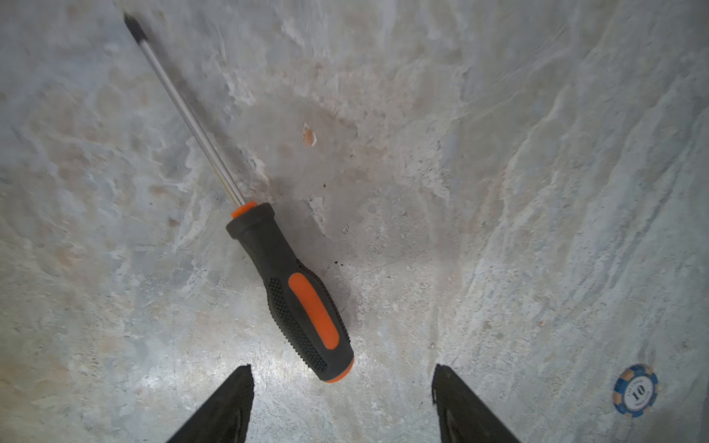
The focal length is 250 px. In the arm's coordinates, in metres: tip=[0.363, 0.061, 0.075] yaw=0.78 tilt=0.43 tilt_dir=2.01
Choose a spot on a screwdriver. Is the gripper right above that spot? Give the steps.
Screwdriver: at (301, 305)
Going straight down, the gripper lands at: (338, 331)
Error right in the image ≈ -0.018 m
Error up in the image ≈ 0.014 m
Image right, in the arm's axes = (cos(yaw), sin(yaw)) = (cos(0.78), sin(0.78)) = (0.711, 0.703)
Image up, in the arm's axes = (-sin(yaw), cos(yaw)) = (-0.703, 0.711)
Move = error right × image right + error up × image up = -0.018 × (0.711, 0.703) + 0.014 × (-0.703, 0.711) = (-0.023, -0.003) m
Target = tip + move = (0.363, 0.061) + (-0.023, -0.003) = (0.340, 0.058) m
Length of the move = √((-0.023)² + (-0.003)²) = 0.023 m
Lined up (within 0.02 m)? 0.023 ≥ 0.02, so no
